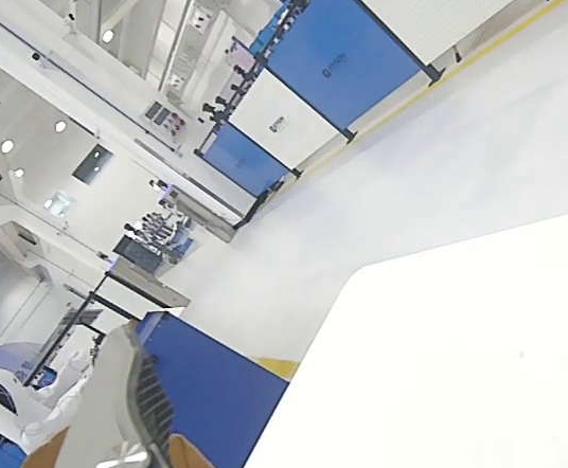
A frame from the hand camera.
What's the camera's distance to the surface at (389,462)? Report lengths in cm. 53.0 cm.
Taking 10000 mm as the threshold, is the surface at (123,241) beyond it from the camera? Nope.
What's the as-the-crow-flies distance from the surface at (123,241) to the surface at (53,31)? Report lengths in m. 2.272 m.
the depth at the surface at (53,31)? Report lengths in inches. 192.1 in.
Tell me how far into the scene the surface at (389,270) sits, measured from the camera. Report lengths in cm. 85.3 cm.
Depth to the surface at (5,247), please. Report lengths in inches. 265.6 in.
